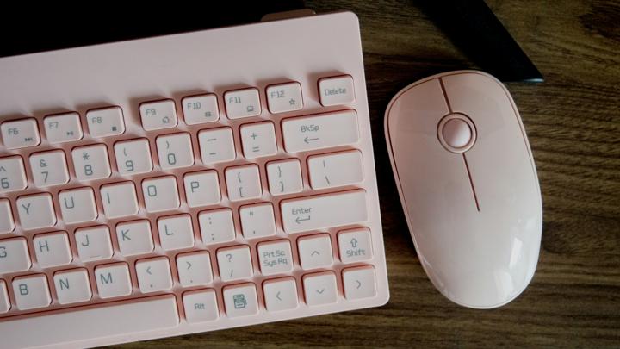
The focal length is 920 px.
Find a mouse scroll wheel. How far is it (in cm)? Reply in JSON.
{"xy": [456, 133], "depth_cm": 41.2}
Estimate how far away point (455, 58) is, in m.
0.434
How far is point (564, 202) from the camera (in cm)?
44.6
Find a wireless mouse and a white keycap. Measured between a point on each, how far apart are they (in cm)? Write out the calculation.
Wireless mouse: pixel (466, 186), depth ≈ 41.5 cm
White keycap: pixel (324, 211), depth ≈ 40.6 cm
Difference in the image plane ≈ 6.5 cm
Depth difference = 41.5 - 40.6 = 0.9 cm
Total distance = √(difference in the image plane² + depth difference²) = √(6.5² + 0.9²) = 6.6 cm
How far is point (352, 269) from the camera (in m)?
0.414
